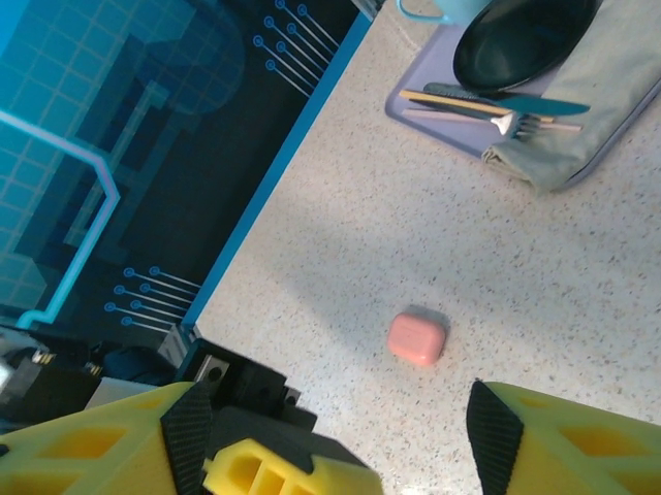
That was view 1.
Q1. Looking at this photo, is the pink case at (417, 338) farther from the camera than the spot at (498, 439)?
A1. Yes

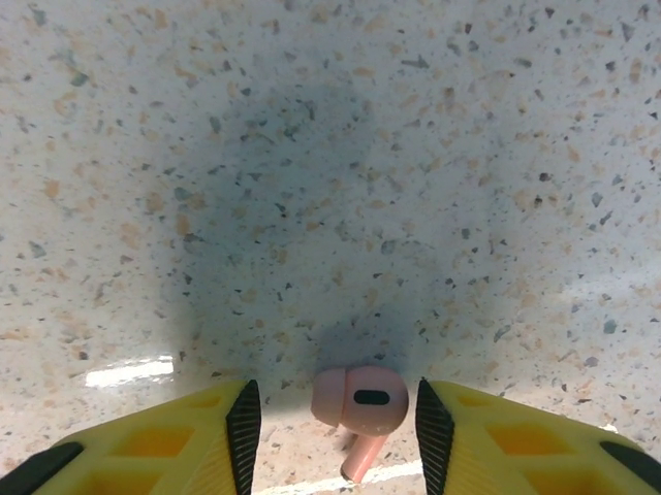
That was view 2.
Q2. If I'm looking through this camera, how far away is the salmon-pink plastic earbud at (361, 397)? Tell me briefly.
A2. Roughly 8.7 cm from the viewpoint.

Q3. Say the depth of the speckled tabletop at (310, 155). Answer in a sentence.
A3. It's about 8.4 cm away.

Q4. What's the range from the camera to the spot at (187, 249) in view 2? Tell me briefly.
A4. Approximately 8.7 cm.

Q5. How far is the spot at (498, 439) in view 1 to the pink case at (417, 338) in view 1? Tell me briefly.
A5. Roughly 31.9 cm in a straight line.

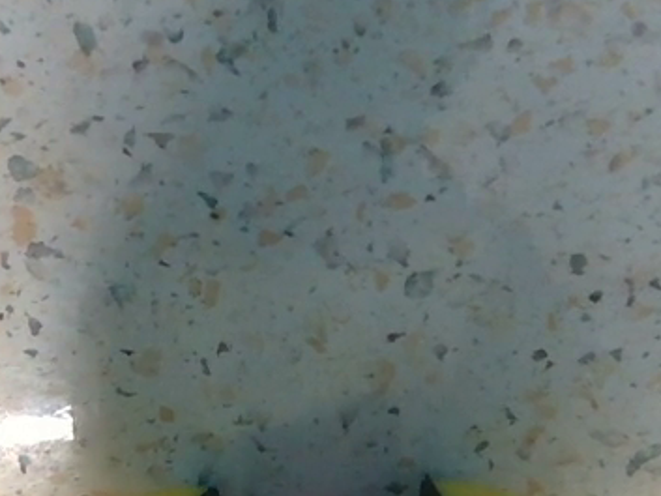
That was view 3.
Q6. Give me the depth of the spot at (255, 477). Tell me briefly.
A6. Roughly 9.1 cm.

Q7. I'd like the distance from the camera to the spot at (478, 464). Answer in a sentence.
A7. That's 9.1 cm.

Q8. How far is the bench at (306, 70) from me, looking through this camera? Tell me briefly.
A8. 7.6 cm from the camera.

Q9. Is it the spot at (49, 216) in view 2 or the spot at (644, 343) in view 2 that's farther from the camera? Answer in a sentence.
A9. That would be the spot at (644, 343) in view 2.

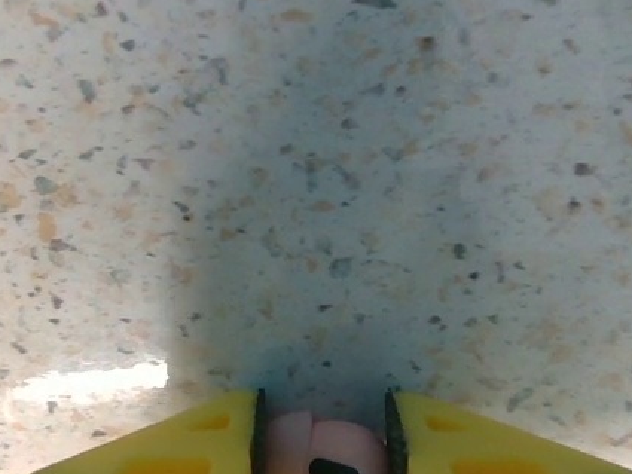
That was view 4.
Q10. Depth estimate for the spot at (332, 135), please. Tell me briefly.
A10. 8.2 cm, roughly.

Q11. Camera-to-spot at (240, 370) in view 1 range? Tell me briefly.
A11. Somewhere near 17.1 cm.

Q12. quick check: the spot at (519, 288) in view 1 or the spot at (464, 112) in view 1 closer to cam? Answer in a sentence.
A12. The spot at (519, 288) in view 1 is closest.

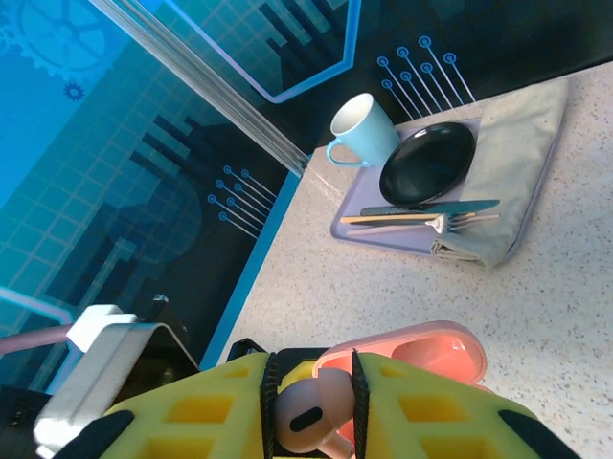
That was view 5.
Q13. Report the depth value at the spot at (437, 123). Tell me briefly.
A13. Maybe 57.1 cm.

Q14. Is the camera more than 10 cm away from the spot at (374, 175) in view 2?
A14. No

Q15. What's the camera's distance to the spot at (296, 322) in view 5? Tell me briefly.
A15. Looks like 59.2 cm.

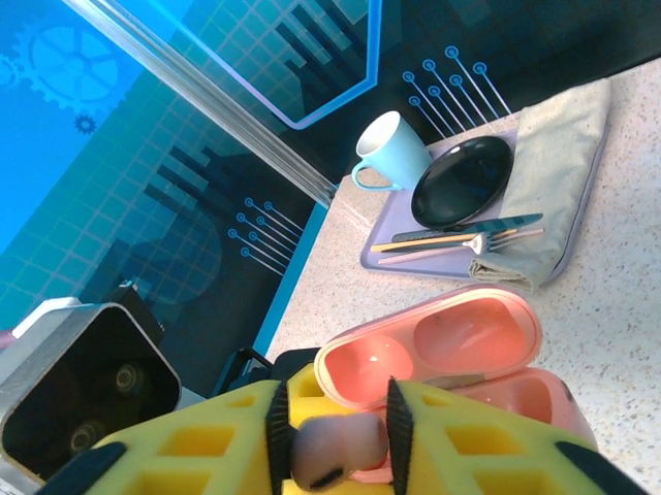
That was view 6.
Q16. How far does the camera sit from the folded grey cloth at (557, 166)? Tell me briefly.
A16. Maybe 42.4 cm.

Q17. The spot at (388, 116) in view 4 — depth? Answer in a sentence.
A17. It's 8.1 cm away.

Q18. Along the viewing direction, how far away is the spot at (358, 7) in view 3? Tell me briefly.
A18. Approximately 7.4 cm.

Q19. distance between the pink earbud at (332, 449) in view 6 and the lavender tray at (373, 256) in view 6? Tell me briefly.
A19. Looks like 53.7 cm.

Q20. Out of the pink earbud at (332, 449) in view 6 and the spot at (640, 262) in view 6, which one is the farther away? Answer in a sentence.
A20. The farther one is the spot at (640, 262) in view 6.

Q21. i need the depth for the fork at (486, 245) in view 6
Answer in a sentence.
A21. The camera is 44.4 cm from the fork at (486, 245) in view 6.

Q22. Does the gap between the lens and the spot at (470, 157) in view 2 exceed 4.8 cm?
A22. Yes

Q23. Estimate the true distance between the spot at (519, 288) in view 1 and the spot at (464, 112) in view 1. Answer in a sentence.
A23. I get 21.6 cm.

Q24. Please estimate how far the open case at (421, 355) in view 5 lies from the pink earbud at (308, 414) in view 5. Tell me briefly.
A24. Somewhere around 5.6 cm.

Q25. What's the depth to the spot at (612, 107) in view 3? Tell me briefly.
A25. 7.7 cm.

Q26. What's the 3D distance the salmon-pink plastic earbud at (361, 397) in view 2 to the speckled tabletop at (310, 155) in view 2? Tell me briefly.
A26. Just about 5.3 cm.

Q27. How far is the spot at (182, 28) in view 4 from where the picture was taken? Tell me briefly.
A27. About 7.8 cm.

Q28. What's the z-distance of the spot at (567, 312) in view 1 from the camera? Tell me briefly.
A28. Roughly 32.5 cm from the viewpoint.

